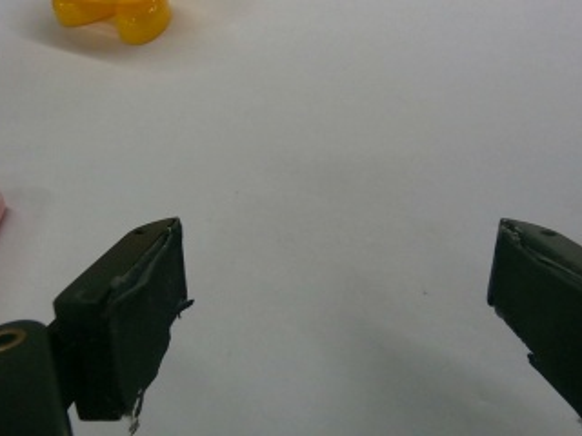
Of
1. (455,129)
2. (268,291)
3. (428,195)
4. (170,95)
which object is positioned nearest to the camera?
(268,291)

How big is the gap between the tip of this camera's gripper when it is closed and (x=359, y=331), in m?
0.046

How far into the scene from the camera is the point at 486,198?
172mm

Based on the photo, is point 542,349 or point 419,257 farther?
point 419,257

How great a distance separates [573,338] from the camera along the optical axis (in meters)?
0.068

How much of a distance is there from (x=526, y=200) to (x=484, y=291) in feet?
0.172

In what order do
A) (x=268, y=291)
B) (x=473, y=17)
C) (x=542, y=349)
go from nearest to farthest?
1. (x=542, y=349)
2. (x=268, y=291)
3. (x=473, y=17)

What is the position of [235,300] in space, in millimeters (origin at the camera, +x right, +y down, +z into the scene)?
(-21, 32, 152)

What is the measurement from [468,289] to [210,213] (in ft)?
0.366

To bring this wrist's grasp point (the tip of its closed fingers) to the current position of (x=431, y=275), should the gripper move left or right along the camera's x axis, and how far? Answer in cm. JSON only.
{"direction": "right", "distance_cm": 4.3}

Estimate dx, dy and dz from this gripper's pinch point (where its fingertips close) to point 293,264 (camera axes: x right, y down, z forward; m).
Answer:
(-0.011, 0.010, 0.047)

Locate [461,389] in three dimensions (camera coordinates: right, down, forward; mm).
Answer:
(57, 57, 129)

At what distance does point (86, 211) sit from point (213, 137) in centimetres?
7.0

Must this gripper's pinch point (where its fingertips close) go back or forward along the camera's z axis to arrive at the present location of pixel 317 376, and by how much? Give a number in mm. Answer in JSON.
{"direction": "forward", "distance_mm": 22}

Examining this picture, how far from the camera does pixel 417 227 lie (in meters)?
0.166

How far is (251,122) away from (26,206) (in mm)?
115

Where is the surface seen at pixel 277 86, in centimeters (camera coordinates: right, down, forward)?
(-0.8, -7.5, 22.6)

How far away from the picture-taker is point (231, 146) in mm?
200

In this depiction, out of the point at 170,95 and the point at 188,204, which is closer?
the point at 188,204

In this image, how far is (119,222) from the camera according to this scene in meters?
0.177

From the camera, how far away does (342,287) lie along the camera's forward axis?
15.2 cm

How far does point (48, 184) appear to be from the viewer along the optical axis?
0.194 m

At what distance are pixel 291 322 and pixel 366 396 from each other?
0.036 m

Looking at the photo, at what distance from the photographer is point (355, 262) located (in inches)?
6.23

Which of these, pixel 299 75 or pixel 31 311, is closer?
pixel 31 311

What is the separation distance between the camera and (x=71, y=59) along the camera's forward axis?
25.7 cm

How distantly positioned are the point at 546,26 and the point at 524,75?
6.0 cm
